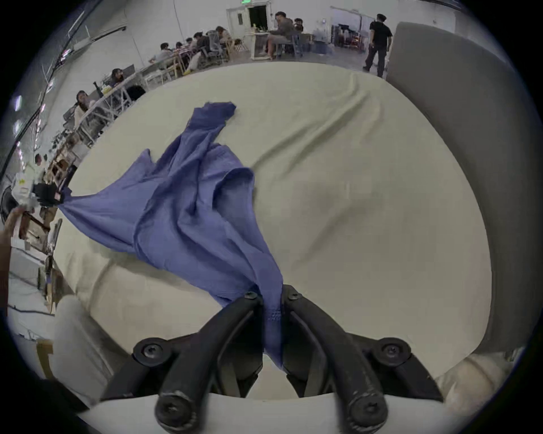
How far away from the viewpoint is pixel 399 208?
0.23 meters

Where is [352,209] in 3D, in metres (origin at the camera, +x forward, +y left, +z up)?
(0.235, -0.129, 0.013)

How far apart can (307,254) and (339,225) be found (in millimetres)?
65

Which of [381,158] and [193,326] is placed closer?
[193,326]

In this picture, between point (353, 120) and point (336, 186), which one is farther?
point (353, 120)

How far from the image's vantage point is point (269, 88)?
464 millimetres

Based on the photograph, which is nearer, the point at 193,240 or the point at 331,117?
the point at 193,240

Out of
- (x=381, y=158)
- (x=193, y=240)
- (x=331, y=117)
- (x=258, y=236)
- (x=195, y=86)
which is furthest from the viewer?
(x=195, y=86)

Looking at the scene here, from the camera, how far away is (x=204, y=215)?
17.0 cm

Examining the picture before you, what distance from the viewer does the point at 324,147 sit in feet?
0.98

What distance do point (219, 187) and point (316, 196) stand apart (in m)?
0.15

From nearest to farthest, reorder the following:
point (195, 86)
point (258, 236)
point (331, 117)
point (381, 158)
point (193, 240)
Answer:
point (193, 240)
point (258, 236)
point (381, 158)
point (331, 117)
point (195, 86)

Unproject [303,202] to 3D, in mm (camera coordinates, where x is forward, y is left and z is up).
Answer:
(246, -50, 24)

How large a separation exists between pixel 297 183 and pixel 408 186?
0.786 feet

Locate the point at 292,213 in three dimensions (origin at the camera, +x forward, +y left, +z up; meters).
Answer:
(0.238, -0.031, 0.005)

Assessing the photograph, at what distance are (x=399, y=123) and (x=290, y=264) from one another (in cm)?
55.4

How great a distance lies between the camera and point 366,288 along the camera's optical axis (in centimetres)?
18.3

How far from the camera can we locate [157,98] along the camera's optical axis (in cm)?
63.3

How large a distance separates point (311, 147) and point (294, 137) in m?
0.04

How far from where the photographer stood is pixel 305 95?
0.42 meters

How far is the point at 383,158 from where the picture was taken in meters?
0.28

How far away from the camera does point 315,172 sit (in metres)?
0.27

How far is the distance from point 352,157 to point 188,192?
29.9 cm
